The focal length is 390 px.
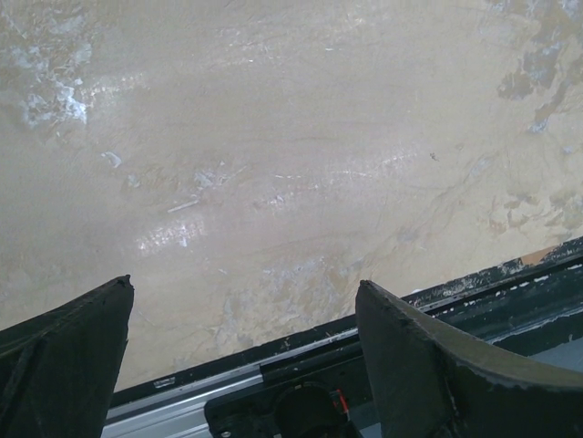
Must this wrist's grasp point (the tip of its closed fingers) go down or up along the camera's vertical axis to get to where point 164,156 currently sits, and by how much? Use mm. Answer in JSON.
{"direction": "up", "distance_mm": 74}

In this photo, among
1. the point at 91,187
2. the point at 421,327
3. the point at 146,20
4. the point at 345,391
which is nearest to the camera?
the point at 421,327

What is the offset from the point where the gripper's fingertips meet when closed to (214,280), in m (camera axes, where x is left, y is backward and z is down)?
(0.052, -0.200, 0.030)

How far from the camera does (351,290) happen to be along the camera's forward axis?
0.394m

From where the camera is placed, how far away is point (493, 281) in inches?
17.88

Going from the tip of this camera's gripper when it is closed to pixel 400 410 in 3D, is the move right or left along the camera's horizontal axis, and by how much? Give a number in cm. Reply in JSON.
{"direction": "right", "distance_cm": 4.6}

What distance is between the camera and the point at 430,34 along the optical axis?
325 millimetres

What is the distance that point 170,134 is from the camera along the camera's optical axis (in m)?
0.294

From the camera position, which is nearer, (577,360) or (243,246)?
(243,246)

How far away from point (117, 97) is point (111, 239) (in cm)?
11.2

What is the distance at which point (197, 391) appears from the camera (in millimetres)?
392

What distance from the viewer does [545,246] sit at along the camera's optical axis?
0.447 meters

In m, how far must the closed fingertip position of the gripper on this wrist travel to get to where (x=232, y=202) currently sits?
0.187

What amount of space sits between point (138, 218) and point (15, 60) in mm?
136

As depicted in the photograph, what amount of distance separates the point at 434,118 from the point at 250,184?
17.4 cm

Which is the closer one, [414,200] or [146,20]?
[146,20]

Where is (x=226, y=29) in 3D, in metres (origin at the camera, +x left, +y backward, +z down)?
(0.048, -0.280, -0.137)

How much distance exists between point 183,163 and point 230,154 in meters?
0.038

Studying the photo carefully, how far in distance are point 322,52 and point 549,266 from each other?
37.1 centimetres

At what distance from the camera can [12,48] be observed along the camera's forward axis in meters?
0.246

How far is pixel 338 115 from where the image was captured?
32.7 cm

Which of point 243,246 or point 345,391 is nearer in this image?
point 243,246

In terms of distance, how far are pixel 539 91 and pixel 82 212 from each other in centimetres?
41.4

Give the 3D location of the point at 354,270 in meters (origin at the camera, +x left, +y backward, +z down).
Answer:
(-0.061, -0.386, 0.050)

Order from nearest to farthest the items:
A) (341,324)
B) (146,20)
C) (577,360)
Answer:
(146,20)
(341,324)
(577,360)

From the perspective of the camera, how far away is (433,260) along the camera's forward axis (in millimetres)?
408

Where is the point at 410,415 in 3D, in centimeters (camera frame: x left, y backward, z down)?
(-2.9, -9.7, 4.8)
